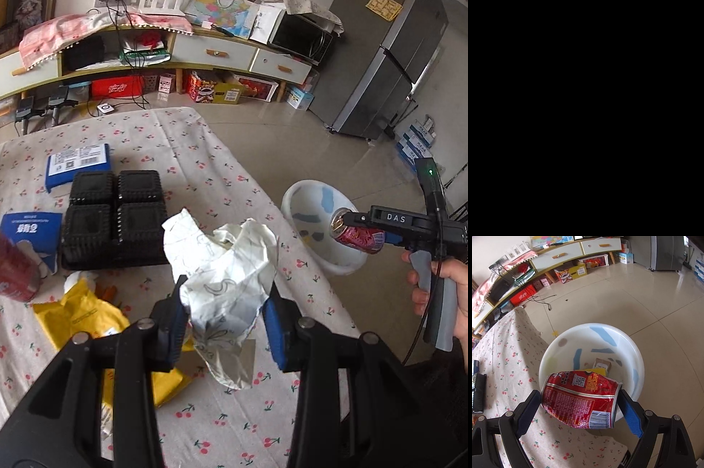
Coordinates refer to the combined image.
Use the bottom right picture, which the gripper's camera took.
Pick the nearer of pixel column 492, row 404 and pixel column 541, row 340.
pixel column 492, row 404
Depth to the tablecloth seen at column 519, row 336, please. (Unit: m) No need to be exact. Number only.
0.24
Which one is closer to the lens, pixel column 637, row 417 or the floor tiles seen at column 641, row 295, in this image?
pixel column 637, row 417
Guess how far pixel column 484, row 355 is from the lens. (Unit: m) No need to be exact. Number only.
0.24
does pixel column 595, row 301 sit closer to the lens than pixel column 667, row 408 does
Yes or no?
No.
